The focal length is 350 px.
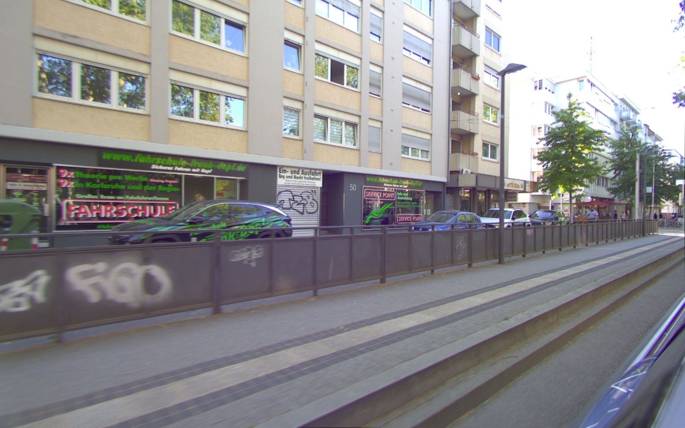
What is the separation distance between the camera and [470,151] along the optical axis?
25.4m

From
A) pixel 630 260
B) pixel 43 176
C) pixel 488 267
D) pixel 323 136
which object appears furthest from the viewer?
pixel 323 136

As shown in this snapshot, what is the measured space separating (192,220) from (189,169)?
5041mm

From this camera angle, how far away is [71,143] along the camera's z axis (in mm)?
10396

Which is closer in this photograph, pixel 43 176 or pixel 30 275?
pixel 30 275

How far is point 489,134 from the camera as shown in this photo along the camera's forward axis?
26.1 meters

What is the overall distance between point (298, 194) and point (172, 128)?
5.64 m

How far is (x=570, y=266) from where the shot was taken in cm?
743

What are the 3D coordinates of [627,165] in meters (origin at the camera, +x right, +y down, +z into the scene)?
(33.92, -5.00, 41.58)

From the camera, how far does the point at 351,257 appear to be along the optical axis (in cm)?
545

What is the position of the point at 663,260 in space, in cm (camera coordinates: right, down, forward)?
(866, 130, 942)

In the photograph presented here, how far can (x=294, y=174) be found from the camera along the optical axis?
15448 mm

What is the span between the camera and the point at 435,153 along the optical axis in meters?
21.9

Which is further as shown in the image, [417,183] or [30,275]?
[417,183]

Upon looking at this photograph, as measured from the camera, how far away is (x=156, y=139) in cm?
1171

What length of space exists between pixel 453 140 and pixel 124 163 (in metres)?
21.9

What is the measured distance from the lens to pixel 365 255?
5634mm

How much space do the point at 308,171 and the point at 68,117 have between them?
340 inches

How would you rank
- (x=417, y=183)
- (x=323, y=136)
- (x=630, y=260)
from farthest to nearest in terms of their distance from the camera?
(x=417, y=183) → (x=323, y=136) → (x=630, y=260)

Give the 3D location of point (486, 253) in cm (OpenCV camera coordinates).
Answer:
(340, 96, 814)

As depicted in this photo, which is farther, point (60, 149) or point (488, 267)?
point (60, 149)

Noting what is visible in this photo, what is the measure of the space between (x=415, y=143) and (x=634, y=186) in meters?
37.6

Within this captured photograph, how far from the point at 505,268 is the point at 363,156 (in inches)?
452
